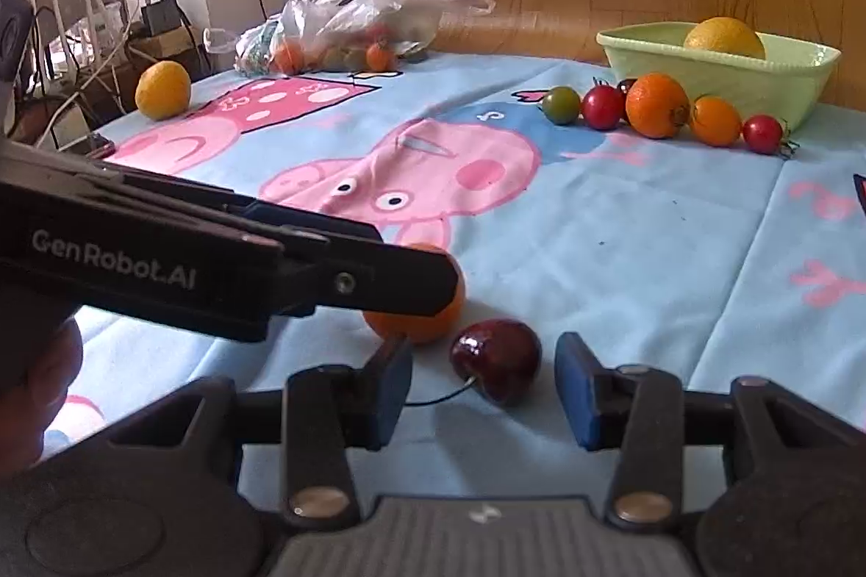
Query: Tell me: is the dark cherry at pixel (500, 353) closer to or farther from the camera than the pale green bowl at pixel (786, 84)?
Result: closer
Query: To bring the pale green bowl at pixel (786, 84) to the dark cherry, is the motion to the right or to the left in the image?
Result: left
Query: Which is true of the green fruit at pixel (561, 104) compared with the dark cherry: it is farther from the camera, or it is closer to the camera?
Result: farther
Query: Based on the image, is the dark cherry more than 0.01 m across? Answer yes or no.
Result: yes
Query: The pale green bowl at pixel (786, 84) is fixed in place; which horizontal direction should the green fruit at pixel (561, 104) be shifted to reach it?
Result: right
Query: Tell me whether the green fruit at pixel (561, 104) needs to go down or up in the image to reach the dark cherry.
Result: down
